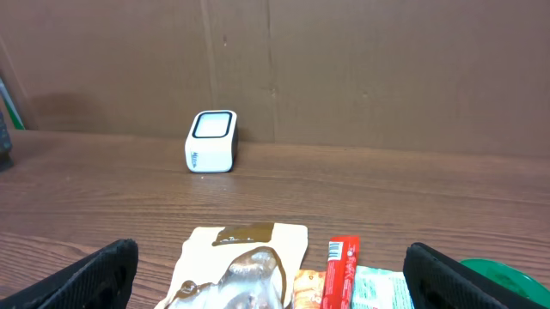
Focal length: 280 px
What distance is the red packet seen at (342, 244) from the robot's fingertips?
Approximately 22.5cm.
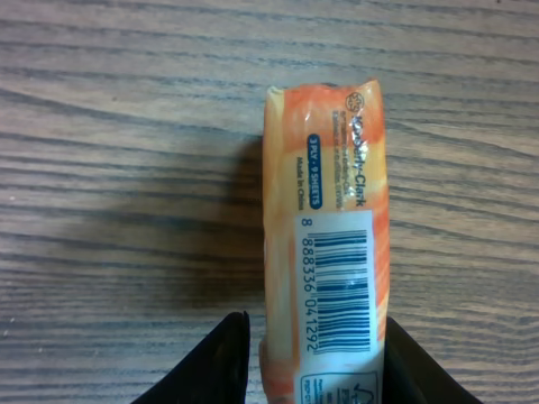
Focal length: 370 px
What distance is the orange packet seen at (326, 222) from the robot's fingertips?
Approximately 3.8cm.
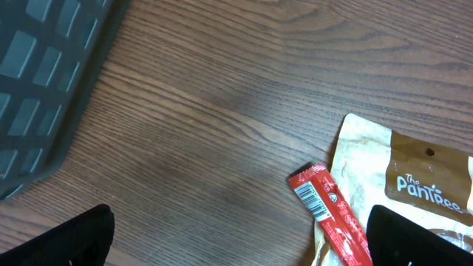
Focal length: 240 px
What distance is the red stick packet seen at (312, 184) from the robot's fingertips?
Approximately 12.9cm.
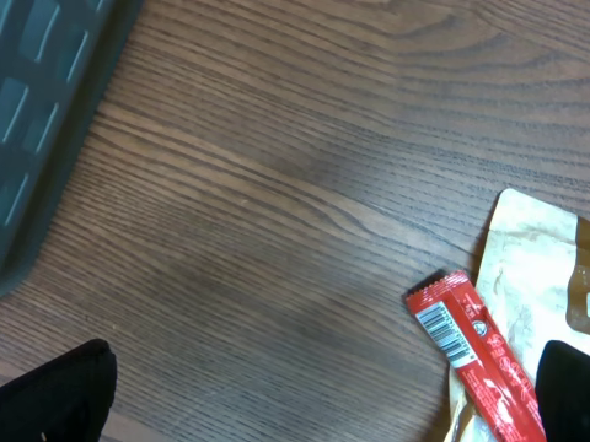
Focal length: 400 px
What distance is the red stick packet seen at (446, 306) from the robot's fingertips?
Approximately 12.9cm.
